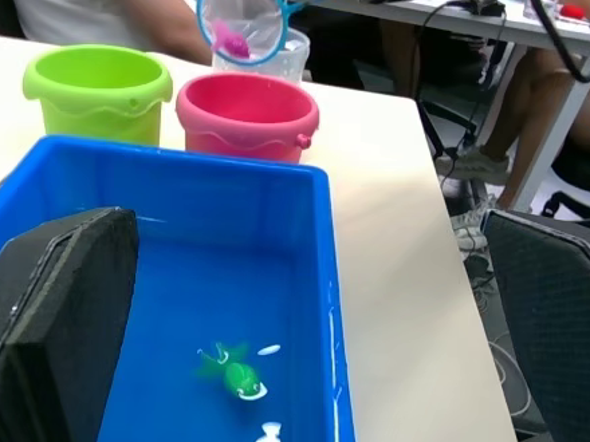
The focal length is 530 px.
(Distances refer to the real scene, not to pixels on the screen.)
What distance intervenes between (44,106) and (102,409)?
36.7cm

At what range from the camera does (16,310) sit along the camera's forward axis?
58mm

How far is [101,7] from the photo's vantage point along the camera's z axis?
880mm

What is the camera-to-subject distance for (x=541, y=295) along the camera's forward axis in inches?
3.19

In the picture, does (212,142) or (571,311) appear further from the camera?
(212,142)

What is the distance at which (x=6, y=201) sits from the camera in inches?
10.27

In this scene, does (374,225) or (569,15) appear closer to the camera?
(374,225)

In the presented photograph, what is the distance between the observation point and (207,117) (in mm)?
362

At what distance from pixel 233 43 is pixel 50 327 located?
44.8 centimetres

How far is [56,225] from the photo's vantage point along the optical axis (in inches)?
2.94

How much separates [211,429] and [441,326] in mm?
176

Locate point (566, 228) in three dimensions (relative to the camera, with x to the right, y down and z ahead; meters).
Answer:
(0.041, 0.001, 0.081)

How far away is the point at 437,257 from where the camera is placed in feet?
1.351

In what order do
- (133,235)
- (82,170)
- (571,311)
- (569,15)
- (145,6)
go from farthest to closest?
(569,15) → (145,6) → (82,170) → (133,235) → (571,311)

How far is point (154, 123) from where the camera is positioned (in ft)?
1.354

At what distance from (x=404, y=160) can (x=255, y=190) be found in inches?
9.49

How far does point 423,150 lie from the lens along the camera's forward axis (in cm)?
55.2

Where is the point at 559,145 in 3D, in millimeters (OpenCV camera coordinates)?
(628, -179, 1278)

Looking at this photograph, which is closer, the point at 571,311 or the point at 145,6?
the point at 571,311

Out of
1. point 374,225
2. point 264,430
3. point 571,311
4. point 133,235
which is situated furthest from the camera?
point 374,225

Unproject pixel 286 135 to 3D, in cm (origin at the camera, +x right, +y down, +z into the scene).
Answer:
(-0.7, -5.8, 36.5)

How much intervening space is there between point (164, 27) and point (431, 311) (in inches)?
28.46

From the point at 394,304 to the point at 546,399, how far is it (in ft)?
0.912
